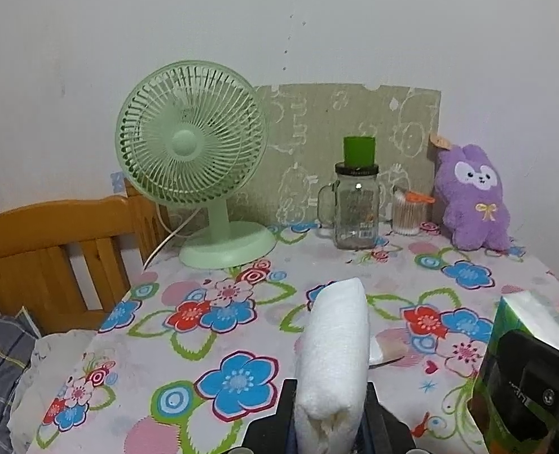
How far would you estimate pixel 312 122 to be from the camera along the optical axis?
2.165 feet

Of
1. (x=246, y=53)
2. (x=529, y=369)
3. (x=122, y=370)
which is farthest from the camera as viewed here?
(x=246, y=53)

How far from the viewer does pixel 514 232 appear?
694mm

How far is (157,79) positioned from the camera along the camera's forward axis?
16.79 inches

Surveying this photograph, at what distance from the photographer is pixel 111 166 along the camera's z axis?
0.70m

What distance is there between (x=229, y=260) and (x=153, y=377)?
26.0 centimetres

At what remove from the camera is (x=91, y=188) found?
716 mm

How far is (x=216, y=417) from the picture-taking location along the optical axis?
10.88 inches

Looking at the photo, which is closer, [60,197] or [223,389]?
[223,389]

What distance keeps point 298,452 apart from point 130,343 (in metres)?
0.37

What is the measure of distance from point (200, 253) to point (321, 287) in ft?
0.73

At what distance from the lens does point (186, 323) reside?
0.42 m

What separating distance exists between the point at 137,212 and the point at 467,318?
632 mm

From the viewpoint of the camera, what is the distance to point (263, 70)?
0.63m

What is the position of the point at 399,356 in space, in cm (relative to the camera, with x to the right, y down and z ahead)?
(12.1, 12.9, 32.0)

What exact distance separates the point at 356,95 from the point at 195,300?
474mm

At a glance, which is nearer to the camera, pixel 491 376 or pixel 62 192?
pixel 491 376

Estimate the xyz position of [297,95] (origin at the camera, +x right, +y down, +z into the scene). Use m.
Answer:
(0.028, -0.258, 0.643)

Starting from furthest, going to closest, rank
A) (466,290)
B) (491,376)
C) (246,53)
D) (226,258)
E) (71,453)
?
1. (246,53)
2. (226,258)
3. (466,290)
4. (71,453)
5. (491,376)

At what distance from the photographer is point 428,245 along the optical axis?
1.905ft

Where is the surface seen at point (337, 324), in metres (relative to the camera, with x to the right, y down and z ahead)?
(0.019, 0.031, 0.108)

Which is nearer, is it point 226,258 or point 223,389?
point 223,389

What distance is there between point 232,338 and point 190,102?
1.002 feet
